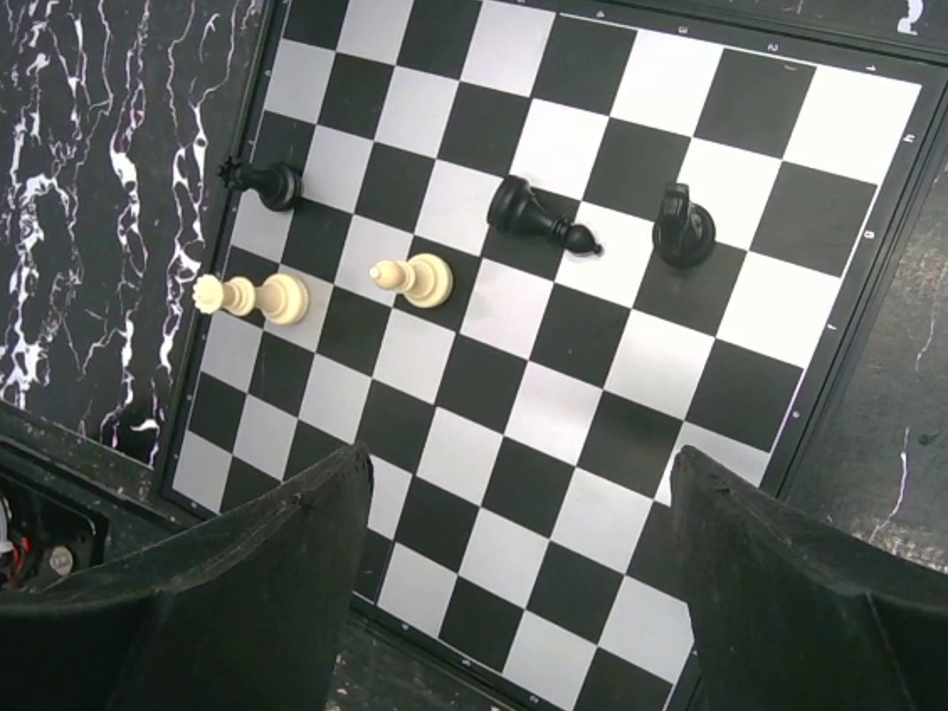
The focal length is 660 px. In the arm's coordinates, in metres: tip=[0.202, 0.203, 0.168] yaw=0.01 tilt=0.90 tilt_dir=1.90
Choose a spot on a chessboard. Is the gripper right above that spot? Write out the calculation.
Chessboard: at (525, 410)
Going straight down, the gripper lands at: (641, 417)
Offset right in the picture ≈ -0.052 m
Offset up in the picture ≈ 0.002 m
Picture right, in the arm's axes = (cos(yaw), sin(yaw)) = (cos(0.01), sin(0.01)) = (1.000, 0.010)
Picture up, in the arm's axes = (-sin(yaw), cos(yaw)) = (-0.010, 1.000)
Move = offset right × picture right + offset up × picture up = -0.052 × (1.000, 0.010) + 0.002 × (-0.010, 1.000) = (-0.052, 0.001) m
Target = tip + move = (0.202, 0.203) + (-0.052, 0.001) = (0.150, 0.204) m
Distance to move = √((-0.052)² + 0.001²) = 0.052 m
Lined up (within 0.02 m)? 0.052 ≥ 0.02, so no
